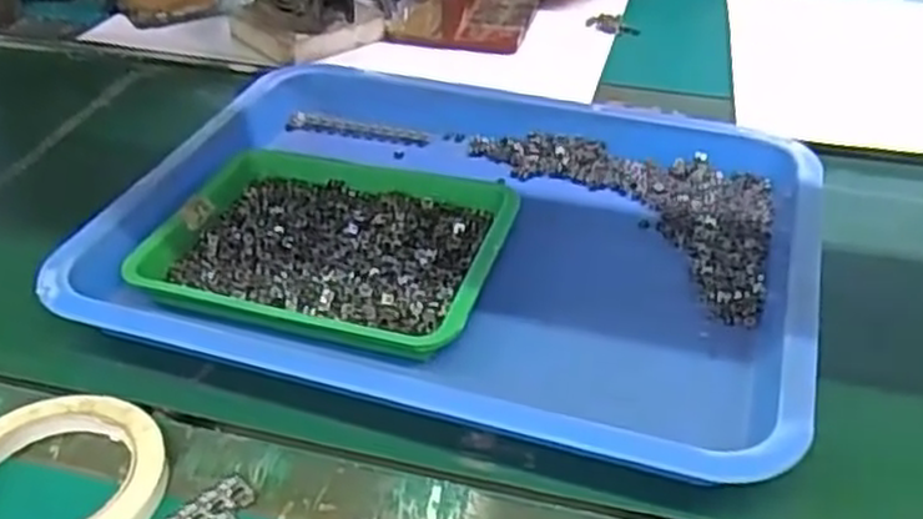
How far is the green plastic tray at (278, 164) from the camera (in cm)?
58.3
